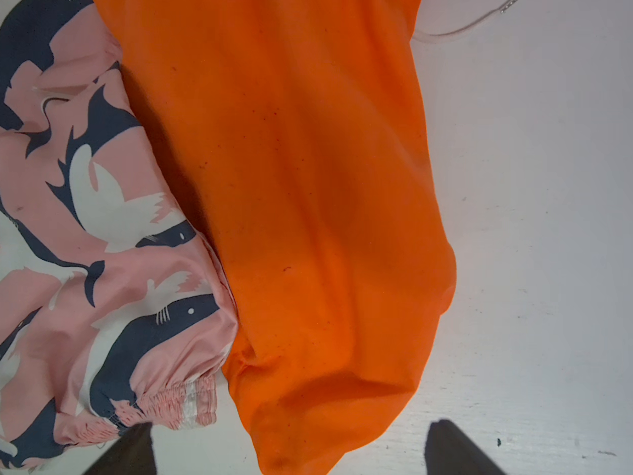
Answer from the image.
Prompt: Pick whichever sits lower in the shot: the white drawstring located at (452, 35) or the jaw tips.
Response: the jaw tips

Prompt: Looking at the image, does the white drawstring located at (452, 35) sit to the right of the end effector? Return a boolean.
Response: true

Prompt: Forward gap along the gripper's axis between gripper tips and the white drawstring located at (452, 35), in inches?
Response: 8.4 inches

